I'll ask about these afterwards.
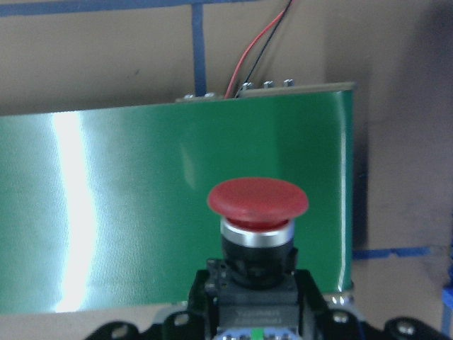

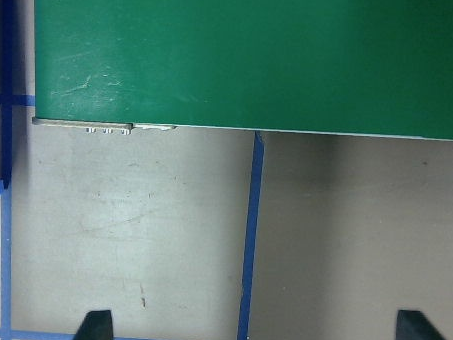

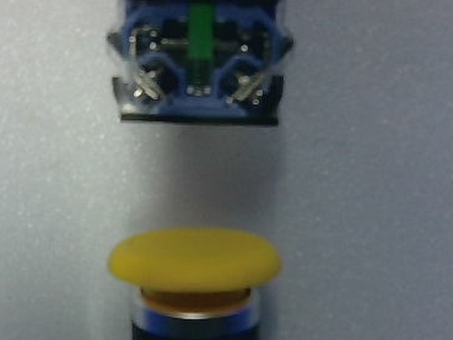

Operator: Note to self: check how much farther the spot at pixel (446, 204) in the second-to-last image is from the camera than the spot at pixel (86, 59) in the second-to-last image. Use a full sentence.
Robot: The additional distance from the camera to the spot at pixel (446, 204) in the second-to-last image, beyond the spot at pixel (86, 59) in the second-to-last image, is 3.8 in.
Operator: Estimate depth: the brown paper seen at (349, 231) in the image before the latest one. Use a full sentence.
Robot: The brown paper seen at (349, 231) in the image before the latest one is at a depth of 18.1 in.
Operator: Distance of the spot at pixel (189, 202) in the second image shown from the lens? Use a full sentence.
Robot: The distance between the lens and the spot at pixel (189, 202) in the second image shown is 17.8 in.
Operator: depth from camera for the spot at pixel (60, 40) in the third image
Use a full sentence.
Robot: The camera sees the spot at pixel (60, 40) in the third image at a depth of 5.6 in.
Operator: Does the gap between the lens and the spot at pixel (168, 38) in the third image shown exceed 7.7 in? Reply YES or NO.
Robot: NO.
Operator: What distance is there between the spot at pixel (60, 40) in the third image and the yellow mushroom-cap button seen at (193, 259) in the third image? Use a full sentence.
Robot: The estimated distance from the yellow mushroom-cap button seen at (193, 259) in the third image to the spot at pixel (60, 40) in the third image is 2.5 in.
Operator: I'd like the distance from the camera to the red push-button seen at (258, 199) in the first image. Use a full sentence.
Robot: The estimated depth of the red push-button seen at (258, 199) in the first image from the camera is 5.5 in.
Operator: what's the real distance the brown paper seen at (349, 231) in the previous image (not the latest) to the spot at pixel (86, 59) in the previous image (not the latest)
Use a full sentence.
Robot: The actual distance between the brown paper seen at (349, 231) in the previous image (not the latest) and the spot at pixel (86, 59) in the previous image (not the latest) is close to 11.5 in.
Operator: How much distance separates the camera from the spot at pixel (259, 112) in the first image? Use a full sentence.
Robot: Along the camera's viewing axis, the spot at pixel (259, 112) in the first image is 9.0 in out.
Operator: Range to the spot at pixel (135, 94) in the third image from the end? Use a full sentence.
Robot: As far as I can tell, the spot at pixel (135, 94) in the third image from the end is 11.5 in from the camera.
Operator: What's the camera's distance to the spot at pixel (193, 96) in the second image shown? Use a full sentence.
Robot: From where the picture was taken, the spot at pixel (193, 96) in the second image shown is about 14.4 in away.
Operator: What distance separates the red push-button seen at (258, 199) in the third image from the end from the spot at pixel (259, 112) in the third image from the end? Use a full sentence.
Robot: The red push-button seen at (258, 199) in the third image from the end and the spot at pixel (259, 112) in the third image from the end sit about 4.0 in from each other.
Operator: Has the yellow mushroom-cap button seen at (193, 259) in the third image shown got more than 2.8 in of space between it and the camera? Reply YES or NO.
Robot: YES.
